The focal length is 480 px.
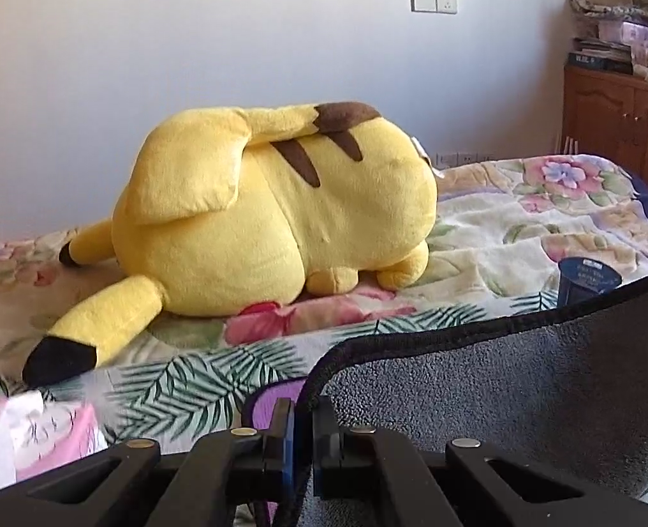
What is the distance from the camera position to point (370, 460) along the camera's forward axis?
94 mm

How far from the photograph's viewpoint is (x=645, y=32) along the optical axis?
49.24 inches

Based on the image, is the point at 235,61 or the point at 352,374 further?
the point at 235,61

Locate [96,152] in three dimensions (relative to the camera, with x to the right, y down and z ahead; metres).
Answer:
(-0.715, -0.363, 1.356)

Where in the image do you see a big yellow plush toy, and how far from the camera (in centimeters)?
(277, 220), 50.0 centimeters

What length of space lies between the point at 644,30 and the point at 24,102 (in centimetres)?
209.4

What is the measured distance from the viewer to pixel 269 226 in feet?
1.619

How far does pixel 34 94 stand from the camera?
3.984ft

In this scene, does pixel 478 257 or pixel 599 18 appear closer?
pixel 478 257

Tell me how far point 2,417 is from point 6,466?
0.099ft

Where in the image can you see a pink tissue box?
(35, 444)

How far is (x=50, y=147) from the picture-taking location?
4.279ft

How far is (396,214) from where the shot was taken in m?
0.528

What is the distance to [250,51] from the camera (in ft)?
4.410

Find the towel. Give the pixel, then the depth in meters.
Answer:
[545,386], 0.183 meters

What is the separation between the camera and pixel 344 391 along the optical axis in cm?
15.0

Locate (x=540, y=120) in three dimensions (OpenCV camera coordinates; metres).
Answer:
(0.835, -0.561, 1.643)

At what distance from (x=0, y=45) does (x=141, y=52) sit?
479mm

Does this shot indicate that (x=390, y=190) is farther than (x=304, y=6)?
No

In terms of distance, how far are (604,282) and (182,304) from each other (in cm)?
41.8
